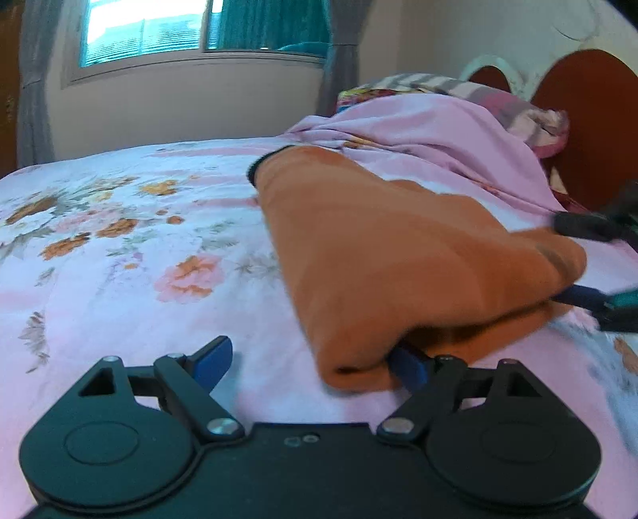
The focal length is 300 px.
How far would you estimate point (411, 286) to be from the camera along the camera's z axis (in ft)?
0.409

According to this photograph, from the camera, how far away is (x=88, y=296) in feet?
0.572

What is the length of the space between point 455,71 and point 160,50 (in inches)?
62.98

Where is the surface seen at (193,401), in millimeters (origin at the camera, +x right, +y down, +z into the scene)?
(-31, 34, 68)

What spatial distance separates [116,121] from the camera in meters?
1.208

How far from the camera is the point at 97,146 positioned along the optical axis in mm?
1227

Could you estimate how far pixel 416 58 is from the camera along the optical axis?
4.325 ft

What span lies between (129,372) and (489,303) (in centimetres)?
15.9

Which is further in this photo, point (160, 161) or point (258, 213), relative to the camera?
point (160, 161)

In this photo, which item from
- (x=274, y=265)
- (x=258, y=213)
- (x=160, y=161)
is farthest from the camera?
(x=160, y=161)

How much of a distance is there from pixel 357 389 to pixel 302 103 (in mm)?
1700

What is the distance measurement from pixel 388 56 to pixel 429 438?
2.008 meters

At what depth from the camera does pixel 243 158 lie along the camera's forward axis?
0.576 meters

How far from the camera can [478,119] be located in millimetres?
536

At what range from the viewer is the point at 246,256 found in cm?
24.0

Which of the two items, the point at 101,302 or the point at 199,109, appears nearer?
the point at 101,302

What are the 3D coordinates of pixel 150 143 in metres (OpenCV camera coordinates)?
(-0.885, -0.696, 1.338)

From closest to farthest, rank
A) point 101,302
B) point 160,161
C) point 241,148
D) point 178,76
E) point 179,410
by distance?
point 179,410, point 101,302, point 160,161, point 241,148, point 178,76

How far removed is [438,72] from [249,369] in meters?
1.659

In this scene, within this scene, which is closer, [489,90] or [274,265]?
[274,265]

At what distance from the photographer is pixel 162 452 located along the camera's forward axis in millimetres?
47

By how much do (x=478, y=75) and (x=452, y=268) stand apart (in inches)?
50.68

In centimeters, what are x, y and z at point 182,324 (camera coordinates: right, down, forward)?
(-8.0, 3.3, 16.7)
